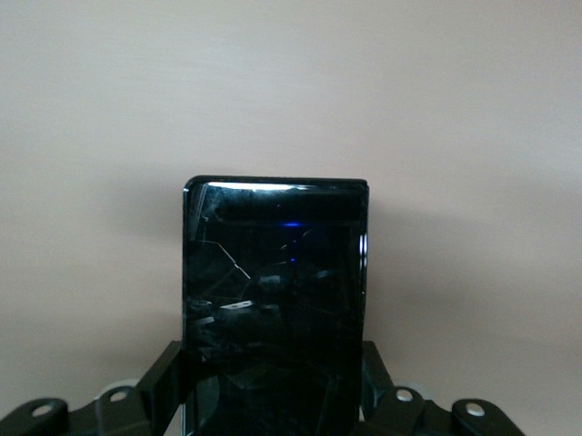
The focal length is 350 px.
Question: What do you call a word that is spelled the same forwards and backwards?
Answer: It's called a palindrome.

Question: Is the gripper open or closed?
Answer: It's open, with its two fingers spread apart on either side of the object.

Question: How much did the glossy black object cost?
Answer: The photo can't tell us its price.

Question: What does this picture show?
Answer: A glossy black rectangular object that looks like a phone, with scratch-like marks and reflections on its surface, stands upright between two black gripper fingers against a plain pale background.

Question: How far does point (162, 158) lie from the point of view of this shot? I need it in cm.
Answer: approximately 19.1 cm

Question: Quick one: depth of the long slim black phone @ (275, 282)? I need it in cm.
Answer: approximately 13.2 cm

